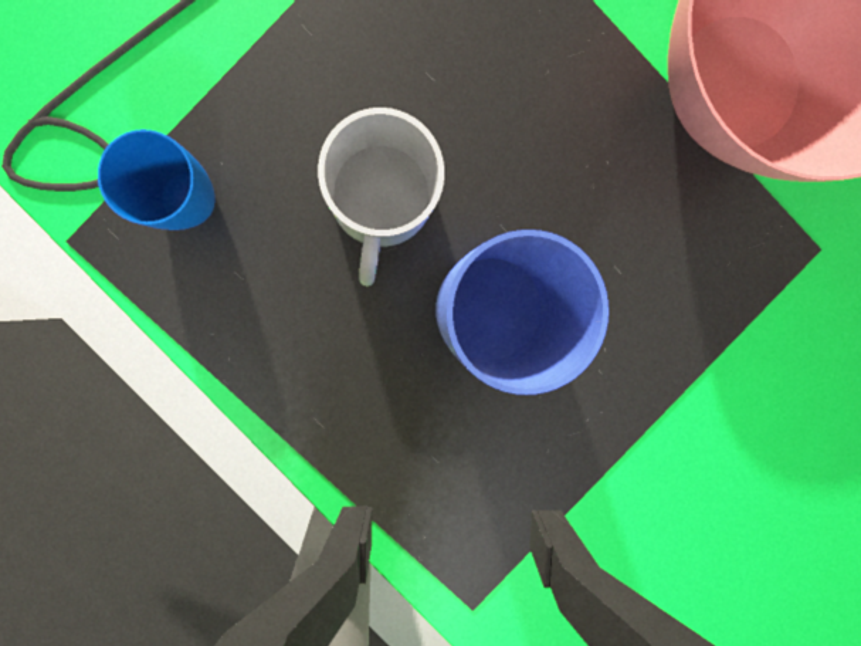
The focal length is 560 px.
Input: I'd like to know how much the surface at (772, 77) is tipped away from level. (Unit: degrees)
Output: 0°
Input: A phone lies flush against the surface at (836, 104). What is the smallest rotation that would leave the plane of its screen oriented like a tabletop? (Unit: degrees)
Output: 59°
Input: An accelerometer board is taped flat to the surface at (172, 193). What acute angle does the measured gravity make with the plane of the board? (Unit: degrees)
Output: 89°
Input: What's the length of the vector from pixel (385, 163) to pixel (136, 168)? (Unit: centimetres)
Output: 16.6 cm
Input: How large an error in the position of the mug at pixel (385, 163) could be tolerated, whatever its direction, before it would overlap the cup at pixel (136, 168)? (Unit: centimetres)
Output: 7.3 cm
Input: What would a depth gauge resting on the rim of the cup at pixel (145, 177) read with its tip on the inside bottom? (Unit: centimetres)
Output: 7.2 cm
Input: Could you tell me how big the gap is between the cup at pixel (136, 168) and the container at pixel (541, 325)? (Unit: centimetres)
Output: 16.1 cm
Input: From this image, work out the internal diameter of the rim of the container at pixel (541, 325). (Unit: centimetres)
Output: 8.5 cm
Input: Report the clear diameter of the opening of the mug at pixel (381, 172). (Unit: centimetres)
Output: 7.0 cm
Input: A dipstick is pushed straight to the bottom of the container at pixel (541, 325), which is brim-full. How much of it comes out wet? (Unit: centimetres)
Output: 10.6 cm
